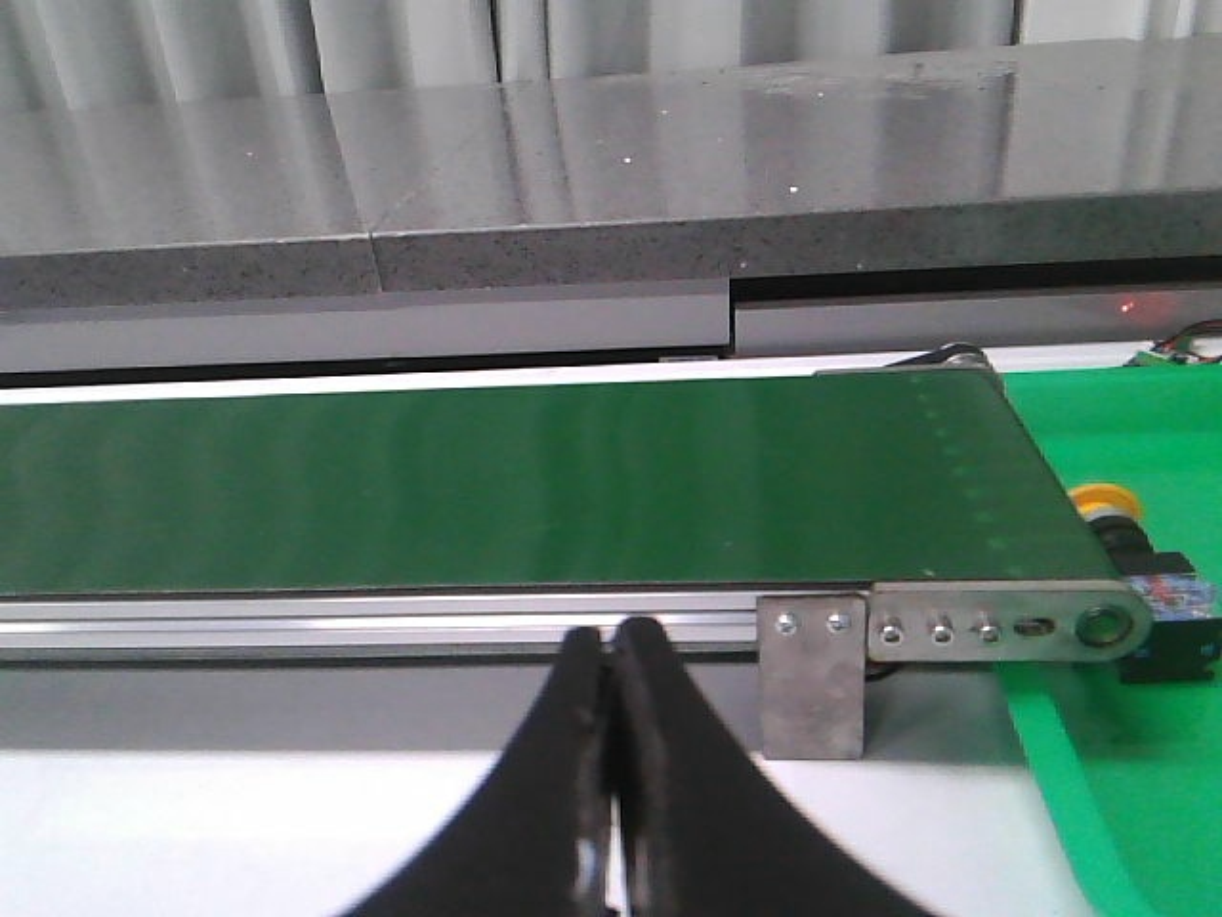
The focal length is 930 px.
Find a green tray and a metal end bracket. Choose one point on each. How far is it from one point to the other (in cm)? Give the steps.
Green tray: pixel (1127, 801), depth ≈ 26.8 cm
Metal end bracket: pixel (821, 671), depth ≈ 28.4 cm
Difference across the image ≈ 8.9 cm
Depth difference = 28.4 - 26.8 = 1.6 cm
Total distance = √(difference across the image² + depth difference²) = √(8.9² + 1.6²) = 9.0 cm
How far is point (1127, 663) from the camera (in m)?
0.303
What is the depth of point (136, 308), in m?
0.579
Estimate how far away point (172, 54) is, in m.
0.979
